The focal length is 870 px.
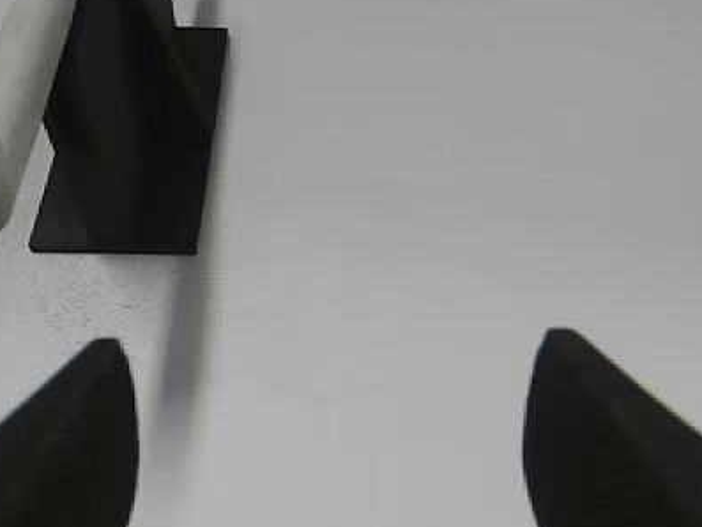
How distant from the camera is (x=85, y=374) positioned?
0.104 metres

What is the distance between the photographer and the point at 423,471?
0.355m

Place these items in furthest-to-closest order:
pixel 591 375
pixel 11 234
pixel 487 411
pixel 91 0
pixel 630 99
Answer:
pixel 630 99
pixel 11 234
pixel 487 411
pixel 91 0
pixel 591 375

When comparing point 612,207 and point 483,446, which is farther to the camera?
point 612,207

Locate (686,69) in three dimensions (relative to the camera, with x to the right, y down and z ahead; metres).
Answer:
(0.187, -0.108, 0.484)

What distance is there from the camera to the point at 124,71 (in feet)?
1.248

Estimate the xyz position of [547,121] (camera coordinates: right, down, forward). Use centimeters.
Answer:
(10.5, -7.6, 46.1)

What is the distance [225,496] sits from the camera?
34.8 centimetres

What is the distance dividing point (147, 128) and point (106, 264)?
7.0cm

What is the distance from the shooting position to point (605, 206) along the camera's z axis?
43.0cm

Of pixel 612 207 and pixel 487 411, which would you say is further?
pixel 612 207

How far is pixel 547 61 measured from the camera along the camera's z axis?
486 mm

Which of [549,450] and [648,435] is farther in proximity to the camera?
[549,450]

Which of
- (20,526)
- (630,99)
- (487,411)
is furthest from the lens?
(630,99)

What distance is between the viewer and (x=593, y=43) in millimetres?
495

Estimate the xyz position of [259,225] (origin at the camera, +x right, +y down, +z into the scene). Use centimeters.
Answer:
(-4.5, -1.9, 42.1)

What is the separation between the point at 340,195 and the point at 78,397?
338mm

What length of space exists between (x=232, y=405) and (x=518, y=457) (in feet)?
0.394

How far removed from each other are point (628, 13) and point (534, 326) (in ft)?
0.743

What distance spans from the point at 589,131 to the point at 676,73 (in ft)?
0.230

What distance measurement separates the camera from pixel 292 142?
451mm

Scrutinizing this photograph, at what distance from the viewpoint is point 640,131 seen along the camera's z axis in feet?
1.501

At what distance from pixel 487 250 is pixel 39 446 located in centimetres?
34.0
